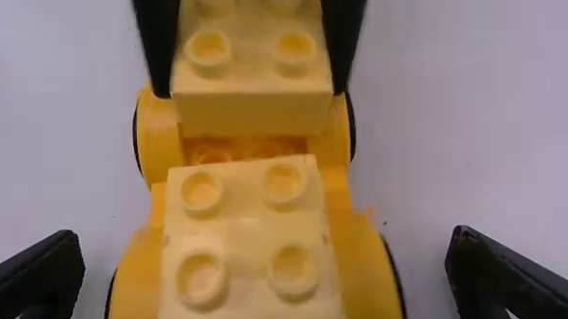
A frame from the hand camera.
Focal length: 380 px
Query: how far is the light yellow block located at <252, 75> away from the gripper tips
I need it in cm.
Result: 4.5 centimetres.
